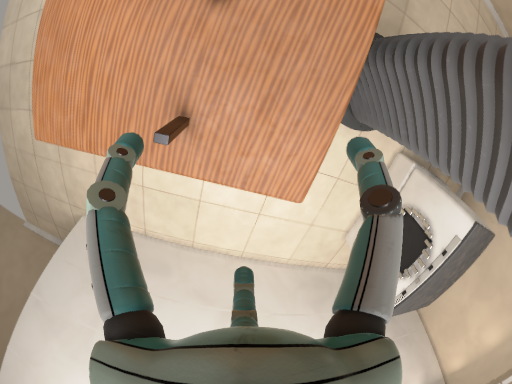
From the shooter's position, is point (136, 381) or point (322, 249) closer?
point (136, 381)

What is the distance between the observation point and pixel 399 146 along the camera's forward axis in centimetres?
123.1

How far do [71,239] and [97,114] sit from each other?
5.327ft

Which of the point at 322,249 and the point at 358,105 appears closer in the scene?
the point at 358,105

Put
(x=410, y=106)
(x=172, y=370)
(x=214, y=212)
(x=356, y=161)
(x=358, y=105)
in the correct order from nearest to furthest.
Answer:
(x=172, y=370) < (x=356, y=161) < (x=410, y=106) < (x=358, y=105) < (x=214, y=212)

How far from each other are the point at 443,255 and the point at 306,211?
1031 millimetres

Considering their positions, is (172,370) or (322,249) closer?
(172,370)

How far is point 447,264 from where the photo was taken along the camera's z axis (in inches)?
27.28

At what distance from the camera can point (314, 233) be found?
5.403 ft

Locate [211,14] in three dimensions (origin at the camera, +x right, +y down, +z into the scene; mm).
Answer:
(-76, -305, 245)

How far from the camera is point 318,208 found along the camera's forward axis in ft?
4.924

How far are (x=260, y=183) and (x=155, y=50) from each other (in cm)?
34.7

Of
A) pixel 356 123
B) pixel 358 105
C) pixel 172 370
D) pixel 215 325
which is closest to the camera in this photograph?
pixel 172 370

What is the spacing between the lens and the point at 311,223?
1581 millimetres

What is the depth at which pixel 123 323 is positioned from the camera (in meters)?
0.036

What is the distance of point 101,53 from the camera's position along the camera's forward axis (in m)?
0.250

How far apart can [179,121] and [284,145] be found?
0.204 metres

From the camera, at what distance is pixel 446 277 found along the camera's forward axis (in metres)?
0.807

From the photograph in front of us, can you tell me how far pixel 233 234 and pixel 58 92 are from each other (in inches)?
58.48

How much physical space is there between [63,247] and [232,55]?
6.204 feet

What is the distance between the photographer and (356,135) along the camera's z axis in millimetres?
1189

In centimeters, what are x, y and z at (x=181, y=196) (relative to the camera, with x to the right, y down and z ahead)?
(-53.8, 3.2, 138.7)

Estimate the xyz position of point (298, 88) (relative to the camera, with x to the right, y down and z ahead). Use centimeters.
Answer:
(7.7, -18.8, 32.8)
